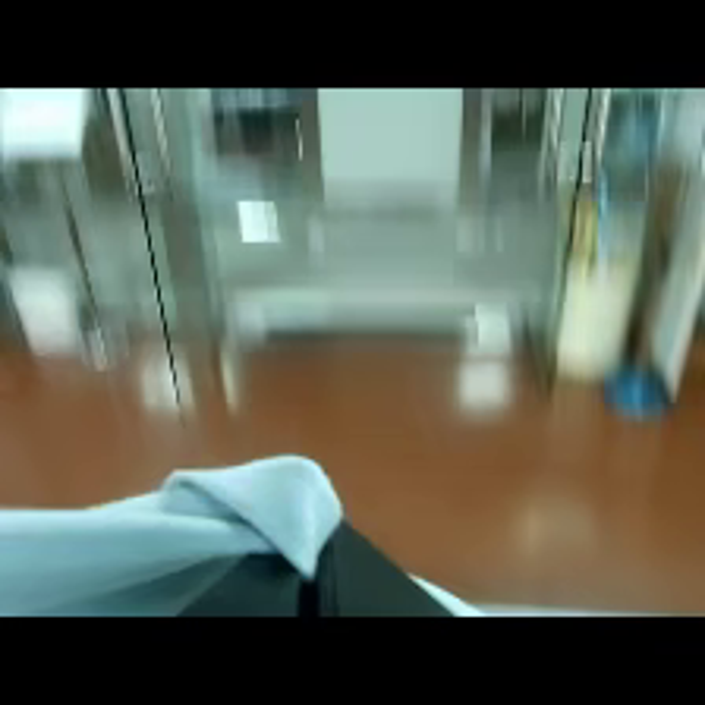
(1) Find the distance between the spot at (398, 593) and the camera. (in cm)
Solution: 14.1
